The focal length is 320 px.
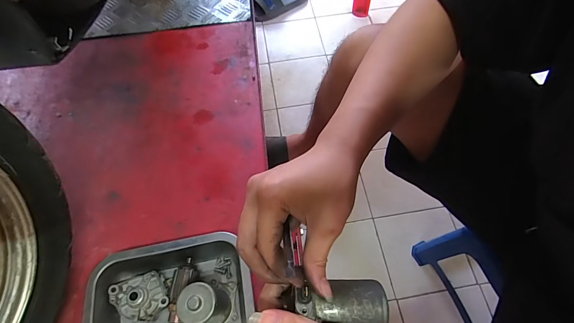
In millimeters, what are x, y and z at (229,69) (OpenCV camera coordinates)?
(-113, -184, 650)

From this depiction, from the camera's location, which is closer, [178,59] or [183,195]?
[183,195]

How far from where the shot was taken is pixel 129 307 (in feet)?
1.40

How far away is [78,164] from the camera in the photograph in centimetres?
56.5

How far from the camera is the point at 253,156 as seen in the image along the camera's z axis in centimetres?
54.2

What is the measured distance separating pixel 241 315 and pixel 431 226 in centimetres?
55.9

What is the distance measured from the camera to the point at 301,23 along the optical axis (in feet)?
3.73

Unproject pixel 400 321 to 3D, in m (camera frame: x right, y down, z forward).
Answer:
(0.257, 0.359, 0.704)

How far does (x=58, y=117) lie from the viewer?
619mm

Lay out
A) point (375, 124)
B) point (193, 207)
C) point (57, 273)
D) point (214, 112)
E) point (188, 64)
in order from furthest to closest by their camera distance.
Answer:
point (188, 64) → point (214, 112) → point (193, 207) → point (57, 273) → point (375, 124)

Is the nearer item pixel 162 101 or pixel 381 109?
pixel 381 109

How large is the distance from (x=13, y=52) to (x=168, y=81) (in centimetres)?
26.4

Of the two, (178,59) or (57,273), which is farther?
(178,59)

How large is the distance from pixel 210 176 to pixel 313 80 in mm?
614

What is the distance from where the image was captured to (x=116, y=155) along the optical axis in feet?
1.89

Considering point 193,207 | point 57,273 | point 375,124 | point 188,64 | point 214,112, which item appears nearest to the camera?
point 375,124

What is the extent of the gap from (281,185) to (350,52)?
0.27m

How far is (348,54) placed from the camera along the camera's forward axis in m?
0.45

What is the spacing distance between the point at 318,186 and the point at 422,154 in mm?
280

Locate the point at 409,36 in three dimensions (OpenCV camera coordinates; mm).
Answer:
(123, -125, 318)

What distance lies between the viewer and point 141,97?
63.1 centimetres

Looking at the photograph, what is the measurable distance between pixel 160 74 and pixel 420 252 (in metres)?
0.70

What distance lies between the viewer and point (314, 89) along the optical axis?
1.02m
